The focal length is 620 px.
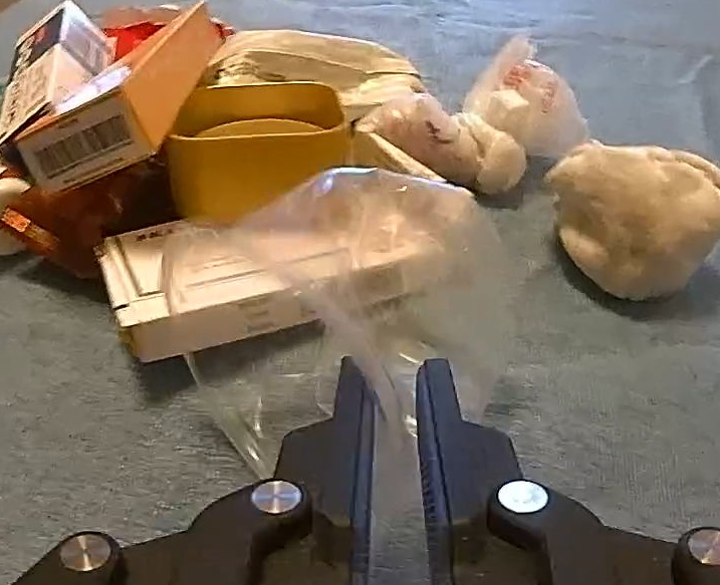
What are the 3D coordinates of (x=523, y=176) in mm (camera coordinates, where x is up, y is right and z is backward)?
(51, 73, -263)

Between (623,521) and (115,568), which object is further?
(623,521)

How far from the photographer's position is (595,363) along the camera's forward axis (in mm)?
188

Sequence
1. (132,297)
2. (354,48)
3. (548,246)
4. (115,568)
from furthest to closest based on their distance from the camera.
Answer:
(354,48)
(548,246)
(132,297)
(115,568)

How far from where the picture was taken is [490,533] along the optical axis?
7.7 cm

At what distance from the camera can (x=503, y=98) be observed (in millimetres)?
236

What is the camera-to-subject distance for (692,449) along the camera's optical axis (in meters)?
0.162

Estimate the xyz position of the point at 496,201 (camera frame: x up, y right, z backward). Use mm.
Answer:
(37, 57, -249)

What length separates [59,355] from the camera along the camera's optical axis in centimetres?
18.4

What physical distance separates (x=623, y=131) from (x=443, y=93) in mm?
100

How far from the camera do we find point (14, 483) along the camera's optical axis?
5.90 inches

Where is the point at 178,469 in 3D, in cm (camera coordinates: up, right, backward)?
(-4.9, -4.9, -15.9)

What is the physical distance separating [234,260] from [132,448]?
0.218 feet

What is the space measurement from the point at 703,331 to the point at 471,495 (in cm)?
15.5

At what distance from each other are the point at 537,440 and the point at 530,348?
0.035 meters

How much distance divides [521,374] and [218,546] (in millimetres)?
133

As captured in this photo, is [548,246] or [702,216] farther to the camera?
[548,246]

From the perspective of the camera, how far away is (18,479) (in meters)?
0.151

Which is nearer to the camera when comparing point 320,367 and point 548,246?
point 320,367

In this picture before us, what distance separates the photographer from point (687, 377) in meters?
0.182

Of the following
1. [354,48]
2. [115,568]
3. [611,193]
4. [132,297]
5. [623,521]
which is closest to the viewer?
[115,568]

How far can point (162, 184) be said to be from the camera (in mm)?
210

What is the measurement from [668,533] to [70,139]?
8.20 inches
